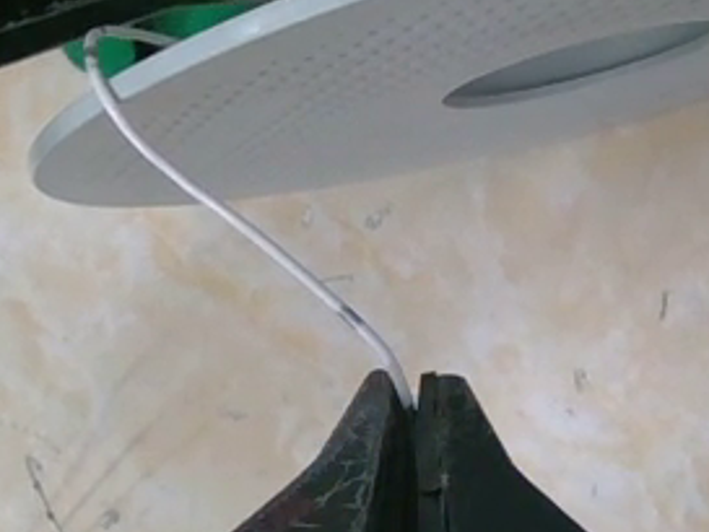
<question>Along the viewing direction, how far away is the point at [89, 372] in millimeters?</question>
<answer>Approximately 400 millimeters</answer>
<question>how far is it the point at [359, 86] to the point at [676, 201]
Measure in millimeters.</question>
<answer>Approximately 159 millimeters</answer>
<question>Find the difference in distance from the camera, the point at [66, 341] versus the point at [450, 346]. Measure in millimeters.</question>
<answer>Approximately 76 millimeters</answer>
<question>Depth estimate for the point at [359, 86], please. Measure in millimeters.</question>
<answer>Approximately 162 millimeters</answer>
